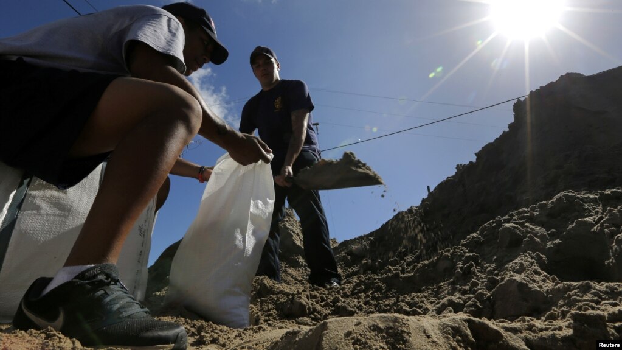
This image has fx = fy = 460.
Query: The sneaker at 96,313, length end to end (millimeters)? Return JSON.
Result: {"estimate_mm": 327}
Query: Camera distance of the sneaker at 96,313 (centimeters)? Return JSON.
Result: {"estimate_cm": 90.4}
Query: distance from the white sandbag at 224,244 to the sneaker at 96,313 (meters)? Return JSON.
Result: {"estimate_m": 0.723}
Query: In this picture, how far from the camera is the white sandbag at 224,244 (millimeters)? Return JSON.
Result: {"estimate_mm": 1617}
